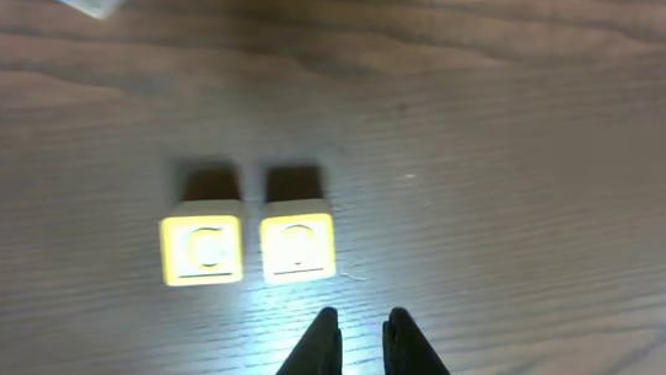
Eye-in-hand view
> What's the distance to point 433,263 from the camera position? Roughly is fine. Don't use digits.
Twenty-two centimetres
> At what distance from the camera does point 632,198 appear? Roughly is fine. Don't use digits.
Twenty-three centimetres
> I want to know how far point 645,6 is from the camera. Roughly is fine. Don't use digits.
Twenty-one centimetres
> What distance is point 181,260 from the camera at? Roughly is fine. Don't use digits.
Seventeen centimetres
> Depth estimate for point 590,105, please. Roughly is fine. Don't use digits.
Twenty-one centimetres
